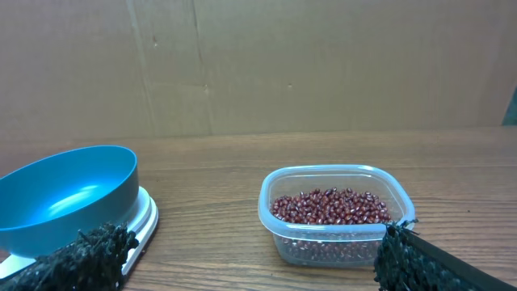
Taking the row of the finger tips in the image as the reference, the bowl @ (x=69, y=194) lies above it.
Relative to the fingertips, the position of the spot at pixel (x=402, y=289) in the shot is lower.
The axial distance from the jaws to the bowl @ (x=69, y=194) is 23.5 cm.
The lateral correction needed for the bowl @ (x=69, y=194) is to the left.
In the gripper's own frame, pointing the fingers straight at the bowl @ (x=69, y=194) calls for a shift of 26.9 cm left and 14.9 cm down.
